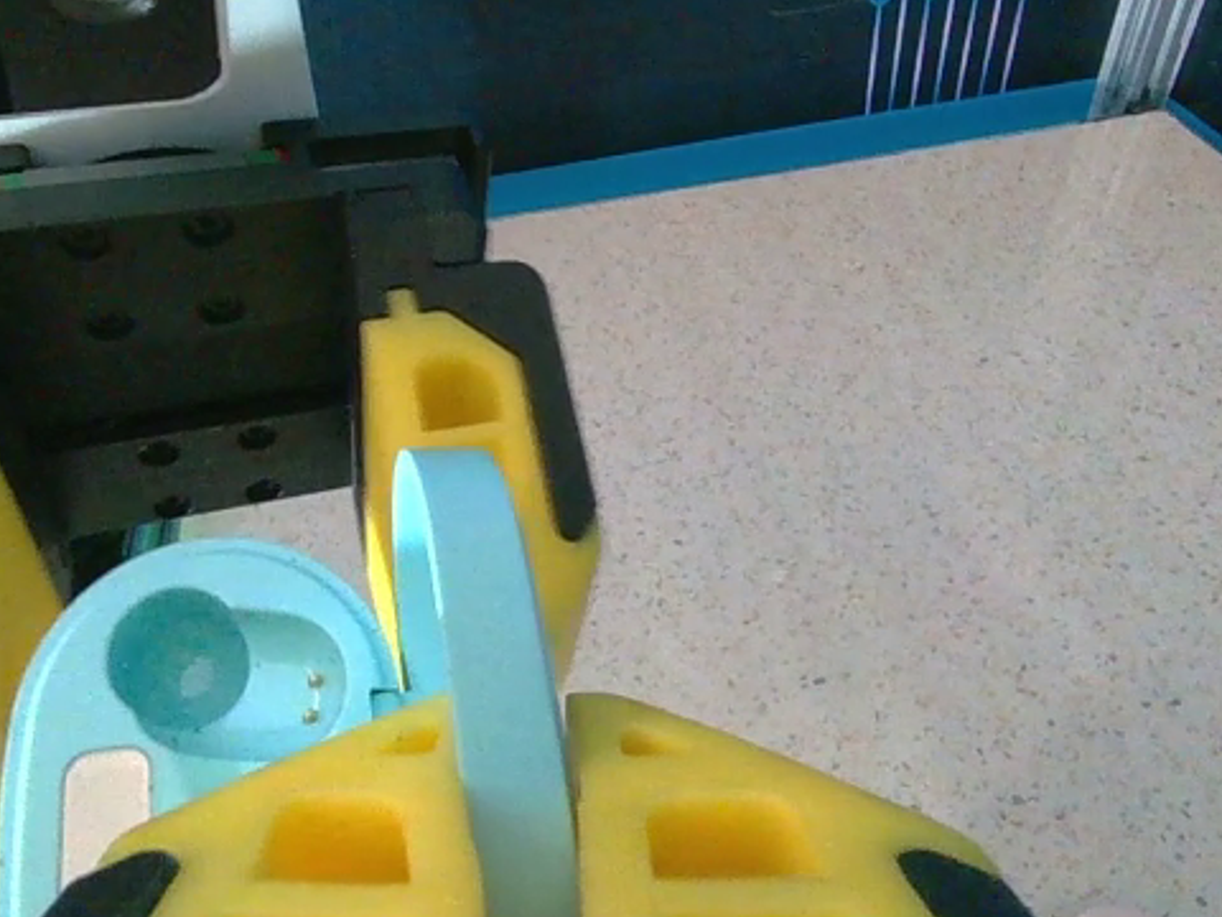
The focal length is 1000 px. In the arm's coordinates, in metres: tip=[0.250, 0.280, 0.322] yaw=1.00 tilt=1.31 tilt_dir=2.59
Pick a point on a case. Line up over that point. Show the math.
Case: at (187, 683)
Going straight down, the gripper lands at: (532, 744)
Error right in the picture ~ -0.039 m
Error up in the picture ~ 0.012 m
Picture right, in the arm's axes = (cos(yaw), sin(yaw)) = (cos(1.00), sin(1.00)) = (0.540, 0.841)
Picture up, in the arm's axes = (-sin(yaw), cos(yaw)) = (-0.841, 0.540)
Move = error right * picture right + error up * picture up = -0.039 * (0.540, 0.841) + 0.012 * (-0.841, 0.540) = (-0.031, -0.026) m
Target = tip + move = (0.250, 0.280) + (-0.031, -0.026) = (0.219, 0.254) m
Length of the move = sqrt((-0.031)**2 + (-0.026)**2) = 0.040 m
Lined up before moving (within 0.02 m)? 0.040 >= 0.02, so no
